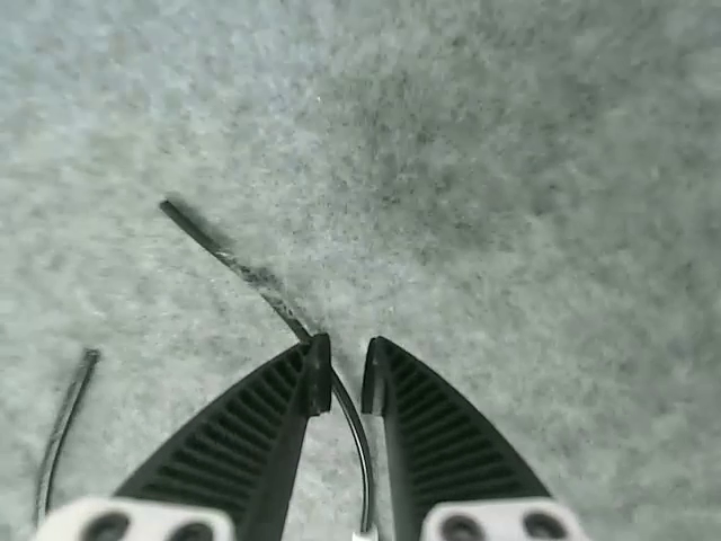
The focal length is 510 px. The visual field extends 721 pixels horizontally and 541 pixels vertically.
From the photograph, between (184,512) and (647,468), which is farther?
(647,468)

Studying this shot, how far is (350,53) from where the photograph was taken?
14.2 cm

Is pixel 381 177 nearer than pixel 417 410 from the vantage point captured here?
No

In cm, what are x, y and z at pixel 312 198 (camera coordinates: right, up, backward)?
(-1.3, 2.0, -15.4)

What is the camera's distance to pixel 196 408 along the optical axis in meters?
0.182

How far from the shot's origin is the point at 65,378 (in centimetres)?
18.7

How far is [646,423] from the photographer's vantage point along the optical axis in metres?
0.157

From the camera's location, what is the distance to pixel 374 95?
0.144m

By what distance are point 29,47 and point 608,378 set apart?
202mm

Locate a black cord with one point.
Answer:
(242,267)

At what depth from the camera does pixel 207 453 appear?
0.289 feet

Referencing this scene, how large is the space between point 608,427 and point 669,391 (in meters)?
0.021

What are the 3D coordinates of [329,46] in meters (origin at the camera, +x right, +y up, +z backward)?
(-0.007, 0.060, -0.142)

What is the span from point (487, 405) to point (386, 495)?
0.050 meters

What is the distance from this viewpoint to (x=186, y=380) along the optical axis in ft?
0.590

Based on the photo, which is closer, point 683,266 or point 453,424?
point 453,424

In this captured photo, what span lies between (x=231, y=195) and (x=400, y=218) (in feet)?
0.173

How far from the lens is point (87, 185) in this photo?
6.51 inches
